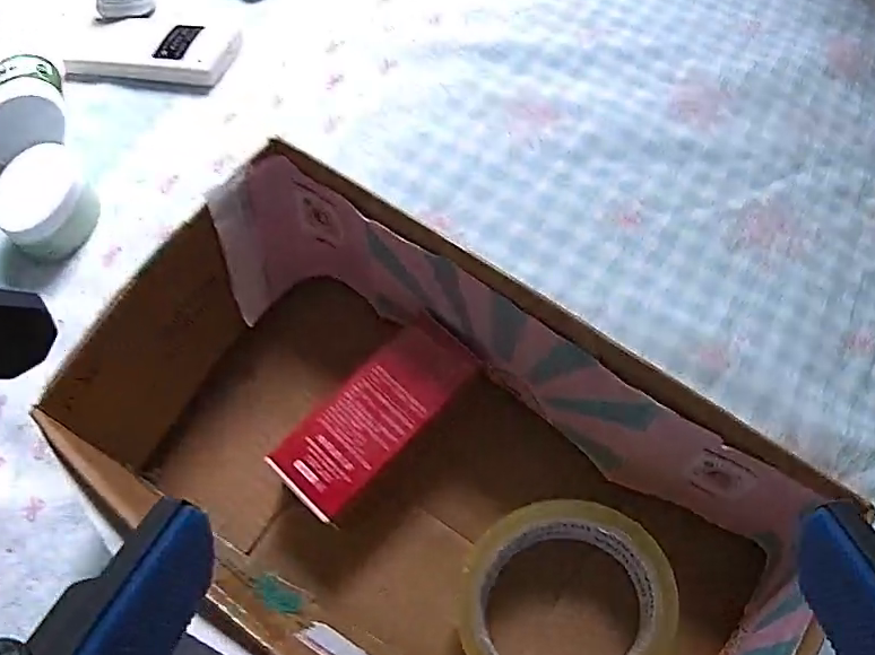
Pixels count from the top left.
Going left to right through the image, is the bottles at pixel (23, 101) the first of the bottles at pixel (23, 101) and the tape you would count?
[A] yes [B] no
A
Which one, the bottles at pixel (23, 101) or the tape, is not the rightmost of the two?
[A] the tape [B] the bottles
B
